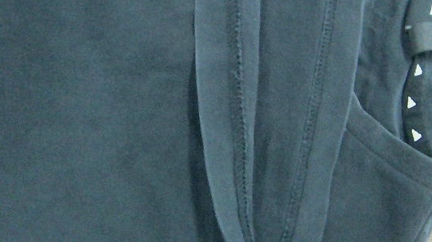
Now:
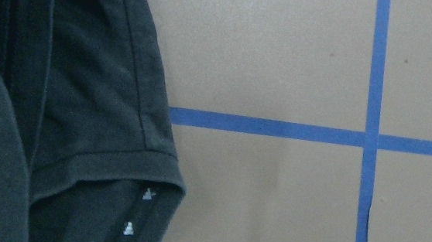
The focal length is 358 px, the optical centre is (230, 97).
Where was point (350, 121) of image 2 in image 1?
out of view
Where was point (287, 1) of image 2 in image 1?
out of view
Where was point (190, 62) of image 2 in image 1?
out of view
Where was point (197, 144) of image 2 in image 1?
out of view
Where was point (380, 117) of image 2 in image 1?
out of view
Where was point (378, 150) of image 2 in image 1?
out of view
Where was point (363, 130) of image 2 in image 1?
out of view
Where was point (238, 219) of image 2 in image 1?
out of view
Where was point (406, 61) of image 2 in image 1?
out of view
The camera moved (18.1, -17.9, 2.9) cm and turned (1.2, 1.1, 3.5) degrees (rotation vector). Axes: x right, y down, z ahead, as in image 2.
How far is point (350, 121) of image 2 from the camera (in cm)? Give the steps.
Same point in image 1: out of view, so can't triangulate
Depth by eye ≈ 23.4 cm
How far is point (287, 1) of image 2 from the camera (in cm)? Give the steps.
Same point in image 1: out of view, so can't triangulate
Depth by eye ≈ 23.1 cm
